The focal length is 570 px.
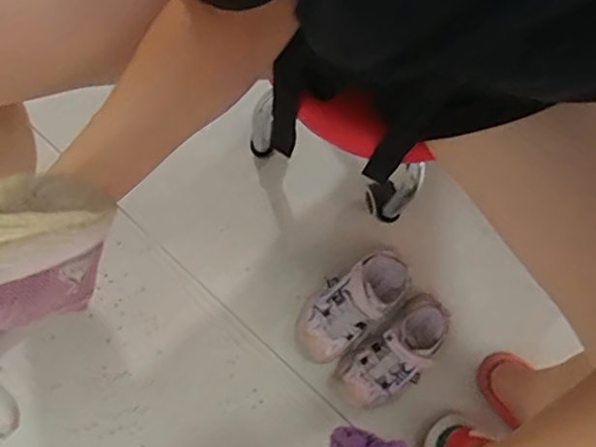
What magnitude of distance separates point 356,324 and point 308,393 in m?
0.131

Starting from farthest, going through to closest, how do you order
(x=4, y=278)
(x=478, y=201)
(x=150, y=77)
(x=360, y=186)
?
1. (x=360, y=186)
2. (x=478, y=201)
3. (x=150, y=77)
4. (x=4, y=278)

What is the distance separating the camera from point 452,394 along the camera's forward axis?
85.9 centimetres

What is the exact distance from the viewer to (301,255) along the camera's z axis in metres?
0.890

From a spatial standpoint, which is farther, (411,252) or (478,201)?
(411,252)

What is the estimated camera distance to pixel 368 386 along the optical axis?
81.0cm

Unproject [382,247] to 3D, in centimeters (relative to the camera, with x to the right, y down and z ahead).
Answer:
(13.1, 3.7, 87.8)

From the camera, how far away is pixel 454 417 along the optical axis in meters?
0.817

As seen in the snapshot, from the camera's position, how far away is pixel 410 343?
2.598 feet

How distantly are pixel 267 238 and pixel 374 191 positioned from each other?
18.6cm

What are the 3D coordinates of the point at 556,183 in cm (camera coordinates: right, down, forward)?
(21.4, -3.3, 46.8)

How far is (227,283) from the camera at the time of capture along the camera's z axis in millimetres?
881

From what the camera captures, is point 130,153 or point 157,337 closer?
point 130,153

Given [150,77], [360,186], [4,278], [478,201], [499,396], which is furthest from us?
[360,186]

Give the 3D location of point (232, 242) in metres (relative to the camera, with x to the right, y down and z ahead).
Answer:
(-0.104, 0.030, 0.897)

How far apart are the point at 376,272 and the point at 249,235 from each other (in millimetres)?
211

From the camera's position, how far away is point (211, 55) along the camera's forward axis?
426 millimetres

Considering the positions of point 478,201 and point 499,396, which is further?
point 499,396

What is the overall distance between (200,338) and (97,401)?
0.172 m

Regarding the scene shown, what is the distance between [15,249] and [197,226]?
547 millimetres

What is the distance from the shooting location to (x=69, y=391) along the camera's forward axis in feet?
2.713

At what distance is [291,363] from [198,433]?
16.9 centimetres

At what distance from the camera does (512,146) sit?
480 millimetres
